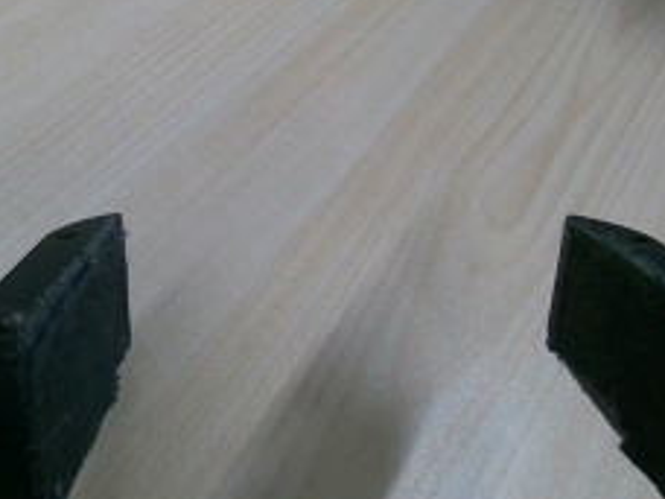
Am I right that point column 564, row 310 is closer to the camera than point column 549, row 407, or not?

Yep.

Depth of point column 535, row 56 from the viewer?

18.9 centimetres.

How much distance separates the camera from point column 296, row 59?

15.6 centimetres.

Judging from the image, how far is point column 126, row 337 from point column 296, row 59?

8.3 centimetres.

Could you estimate how far point column 126, row 337 is from the camera?

11.0 centimetres.

quick check: point column 173, row 112 or point column 482, row 179 closer to cam?

Point column 173, row 112.

In the actual world, point column 535, row 56 is how far from point column 173, row 112?

11.1 centimetres.

What's the straight distance from point column 564, row 310 over to point column 482, row 179?

6.6 centimetres.

